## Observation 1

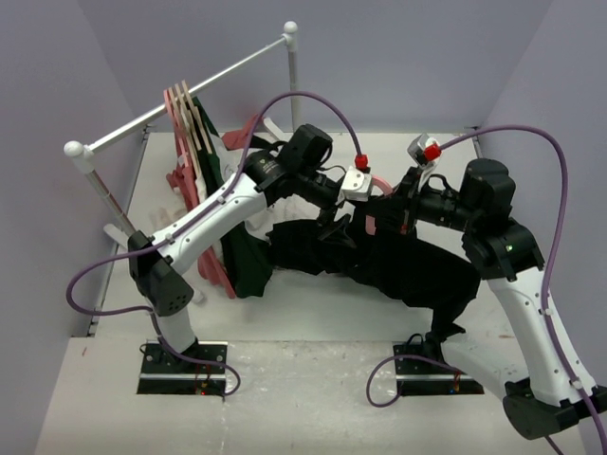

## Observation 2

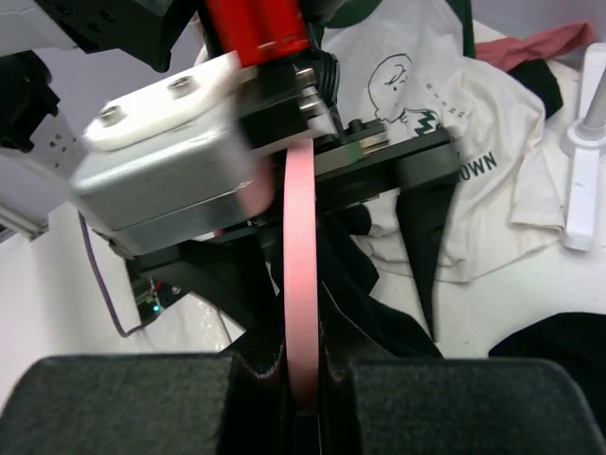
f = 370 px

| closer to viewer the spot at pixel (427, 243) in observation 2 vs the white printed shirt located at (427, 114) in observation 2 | The spot at pixel (427, 243) in observation 2 |
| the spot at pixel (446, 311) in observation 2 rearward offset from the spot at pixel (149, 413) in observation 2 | 17.9 in |
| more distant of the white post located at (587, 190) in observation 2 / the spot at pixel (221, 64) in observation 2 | The white post located at (587, 190) in observation 2 |
